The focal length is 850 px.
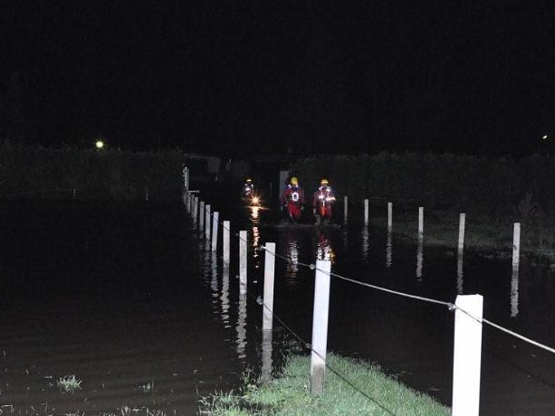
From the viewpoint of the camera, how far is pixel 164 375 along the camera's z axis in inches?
335

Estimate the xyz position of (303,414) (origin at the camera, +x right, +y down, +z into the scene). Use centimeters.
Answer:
(21, 165, 682)

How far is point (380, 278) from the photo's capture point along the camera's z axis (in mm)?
16689

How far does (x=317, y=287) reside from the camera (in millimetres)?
7723

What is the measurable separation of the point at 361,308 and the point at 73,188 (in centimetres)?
4304

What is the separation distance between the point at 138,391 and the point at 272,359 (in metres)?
1.87

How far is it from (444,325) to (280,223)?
1853 centimetres

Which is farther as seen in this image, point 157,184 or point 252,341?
point 157,184

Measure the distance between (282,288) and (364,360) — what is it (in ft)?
18.9

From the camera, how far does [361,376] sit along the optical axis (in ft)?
26.9

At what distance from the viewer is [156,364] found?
29.7 ft

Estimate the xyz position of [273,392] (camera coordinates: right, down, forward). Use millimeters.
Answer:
(-32, 1644, 7603)

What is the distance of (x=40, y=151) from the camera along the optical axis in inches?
2105

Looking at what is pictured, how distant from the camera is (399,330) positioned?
11440 millimetres

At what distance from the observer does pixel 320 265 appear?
772 centimetres

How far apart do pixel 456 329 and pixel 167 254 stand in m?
15.5

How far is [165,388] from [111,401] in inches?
24.8

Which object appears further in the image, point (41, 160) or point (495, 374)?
point (41, 160)

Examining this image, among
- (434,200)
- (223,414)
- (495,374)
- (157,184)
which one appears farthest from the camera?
(157,184)

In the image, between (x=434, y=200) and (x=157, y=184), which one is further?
(x=157, y=184)

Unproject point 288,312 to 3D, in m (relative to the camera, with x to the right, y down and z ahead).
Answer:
(0.16, 1.56, 12.78)

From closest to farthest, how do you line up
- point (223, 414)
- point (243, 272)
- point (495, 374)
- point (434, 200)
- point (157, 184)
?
point (223, 414) < point (495, 374) < point (243, 272) < point (434, 200) < point (157, 184)

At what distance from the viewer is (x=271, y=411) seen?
705 cm
